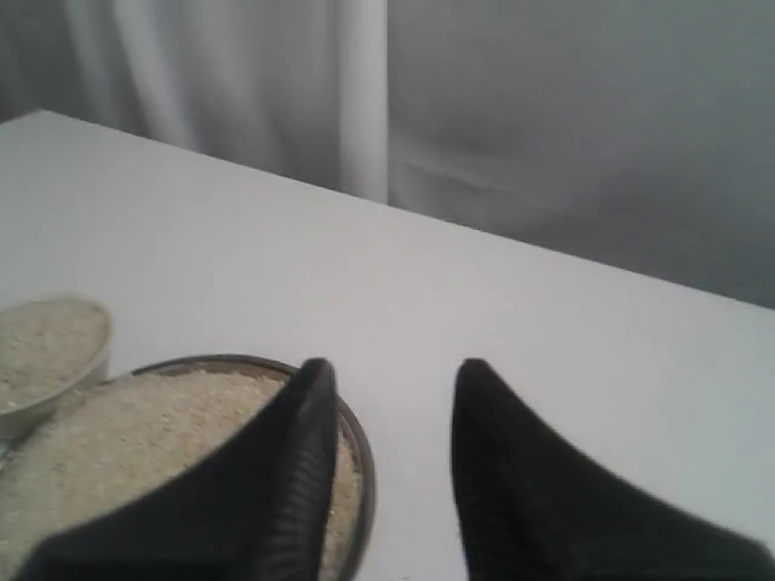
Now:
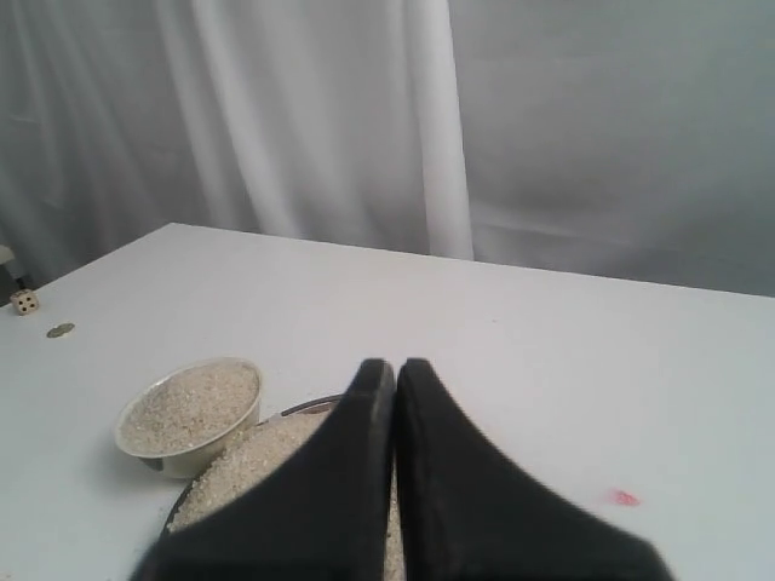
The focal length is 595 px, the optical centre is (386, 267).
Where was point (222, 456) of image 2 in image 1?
[49, 422]
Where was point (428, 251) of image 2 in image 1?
[338, 183]
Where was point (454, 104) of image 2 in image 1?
[383, 18]
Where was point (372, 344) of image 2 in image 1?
[258, 289]
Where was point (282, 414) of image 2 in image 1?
[133, 373]
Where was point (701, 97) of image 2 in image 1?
[650, 53]
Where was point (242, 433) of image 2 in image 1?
[80, 394]
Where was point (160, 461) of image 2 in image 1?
out of view
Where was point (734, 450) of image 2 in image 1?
[631, 451]
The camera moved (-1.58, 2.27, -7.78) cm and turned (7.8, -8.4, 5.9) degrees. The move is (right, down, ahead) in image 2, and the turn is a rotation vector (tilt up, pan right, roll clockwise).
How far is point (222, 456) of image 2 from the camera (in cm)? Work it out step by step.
Match in image 1: (49, 422)
Lens distortion: small
Without the rotation = (49, 422) rotated by (-7.8, 8.4, -5.9) degrees = (164, 528)
Disparity in y = 528 − 456 = 72 px
Pixels from centre = 528 − 267 = 261 px
Depth = (focal length × move down − pixels from centre × move ahead) / disparity = (595 × 2.27 − 261 × (-7.78)) / 72 = (1350.65 − (-2030.58)) / 72 = 3381.23 / 72 = 47.0 cm
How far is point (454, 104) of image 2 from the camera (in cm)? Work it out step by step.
Match in image 1: (383, 18)
Lens distortion: small
Without the rotation = (383, 18) rotated by (-7.8, 8.4, -5.9) degrees = (448, 104)
Disparity in x = 448 − 454 = -6 px, too small to triangulate
Depth by eye ≈ 77.2 cm
